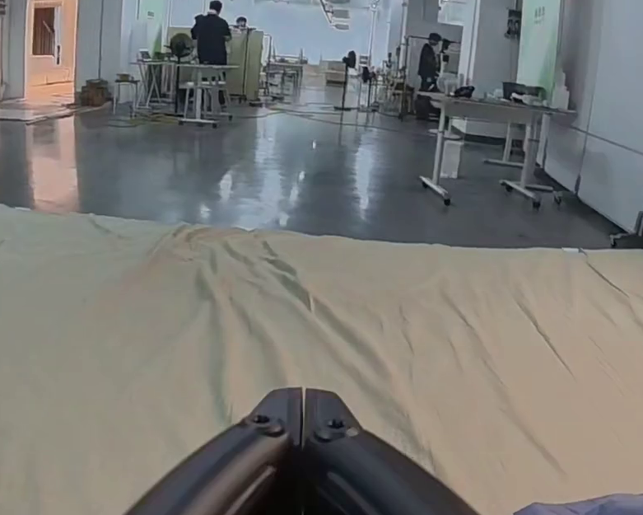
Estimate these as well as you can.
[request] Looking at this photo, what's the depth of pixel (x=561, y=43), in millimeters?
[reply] roughly 3326 mm
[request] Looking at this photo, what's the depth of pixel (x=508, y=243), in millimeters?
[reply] roughly 2509 mm
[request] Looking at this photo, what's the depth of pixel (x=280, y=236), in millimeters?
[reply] roughly 1030 mm
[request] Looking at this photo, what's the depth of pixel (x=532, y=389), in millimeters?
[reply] roughly 578 mm
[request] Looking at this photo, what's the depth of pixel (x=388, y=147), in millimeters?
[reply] roughly 4833 mm
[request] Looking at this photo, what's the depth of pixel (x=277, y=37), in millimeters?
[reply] roughly 6431 mm
